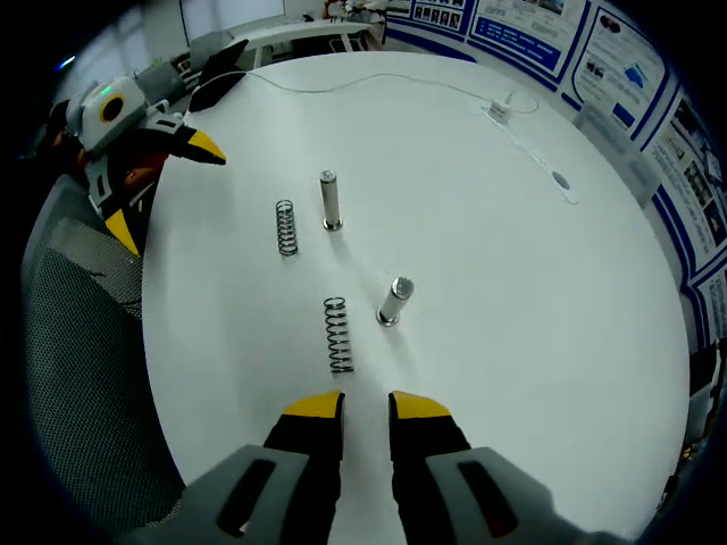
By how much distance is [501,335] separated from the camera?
0.176 m

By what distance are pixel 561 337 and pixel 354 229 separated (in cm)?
23.0

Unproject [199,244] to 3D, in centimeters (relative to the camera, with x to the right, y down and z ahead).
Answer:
(-16.5, -3.5, 19.2)

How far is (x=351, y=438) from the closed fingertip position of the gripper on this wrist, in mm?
53

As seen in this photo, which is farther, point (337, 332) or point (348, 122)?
point (348, 122)

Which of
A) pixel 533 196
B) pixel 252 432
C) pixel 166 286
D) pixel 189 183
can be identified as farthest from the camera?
pixel 533 196

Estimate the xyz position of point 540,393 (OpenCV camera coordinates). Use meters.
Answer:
(0.153, 0.100, 0.156)

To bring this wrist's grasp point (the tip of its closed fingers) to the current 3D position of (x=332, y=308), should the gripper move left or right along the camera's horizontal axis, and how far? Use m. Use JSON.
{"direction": "left", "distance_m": 0.030}

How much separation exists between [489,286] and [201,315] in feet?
0.819

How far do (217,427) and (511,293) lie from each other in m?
0.274

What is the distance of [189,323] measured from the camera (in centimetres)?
16.2

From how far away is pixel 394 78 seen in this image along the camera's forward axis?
37.4cm

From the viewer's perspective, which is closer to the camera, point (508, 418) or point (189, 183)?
point (508, 418)

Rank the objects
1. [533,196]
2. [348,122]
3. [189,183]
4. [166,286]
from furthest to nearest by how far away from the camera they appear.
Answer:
1. [348,122]
2. [533,196]
3. [189,183]
4. [166,286]

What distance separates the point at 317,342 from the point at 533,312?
19.3 centimetres

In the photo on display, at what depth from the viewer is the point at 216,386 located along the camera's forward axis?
0.146 meters

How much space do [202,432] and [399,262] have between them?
0.218 metres

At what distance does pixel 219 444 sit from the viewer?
12.7 cm

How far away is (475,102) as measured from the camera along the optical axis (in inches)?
14.21

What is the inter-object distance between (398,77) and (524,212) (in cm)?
40.4

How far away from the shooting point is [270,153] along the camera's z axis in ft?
0.807

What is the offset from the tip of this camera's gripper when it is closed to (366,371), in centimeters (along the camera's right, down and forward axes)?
(-0.5, 0.2, 3.5)

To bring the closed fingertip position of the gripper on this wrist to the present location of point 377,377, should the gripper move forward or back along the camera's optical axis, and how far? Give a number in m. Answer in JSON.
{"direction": "forward", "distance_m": 0.034}

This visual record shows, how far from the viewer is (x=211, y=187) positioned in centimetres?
22.2

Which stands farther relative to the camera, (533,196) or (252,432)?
(533,196)

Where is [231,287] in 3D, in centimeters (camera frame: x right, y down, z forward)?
(-11.4, 0.6, 17.8)

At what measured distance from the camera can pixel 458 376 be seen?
16.2cm
